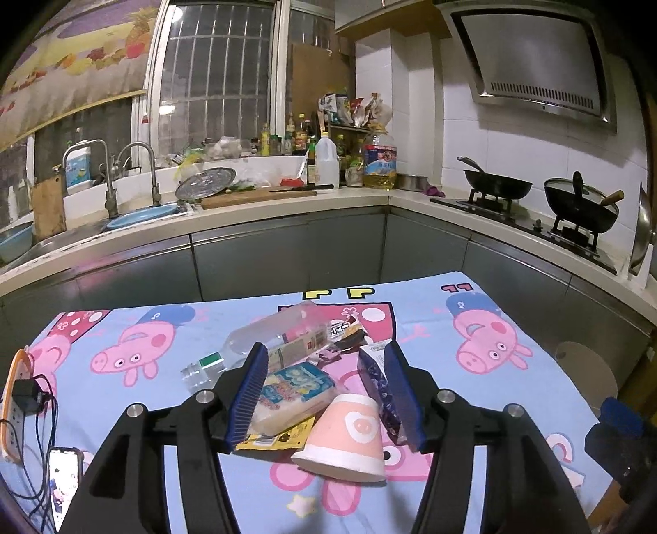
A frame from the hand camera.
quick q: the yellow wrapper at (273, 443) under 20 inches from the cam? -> Yes.
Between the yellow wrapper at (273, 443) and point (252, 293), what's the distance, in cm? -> I get 62.4 centimetres.
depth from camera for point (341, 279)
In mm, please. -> Roughly 1003 millimetres from the viewpoint.
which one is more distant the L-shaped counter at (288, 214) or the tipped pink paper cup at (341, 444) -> That's the L-shaped counter.
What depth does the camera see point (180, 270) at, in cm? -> Around 62.7 centimetres.
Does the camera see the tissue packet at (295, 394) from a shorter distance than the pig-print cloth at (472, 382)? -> Yes.
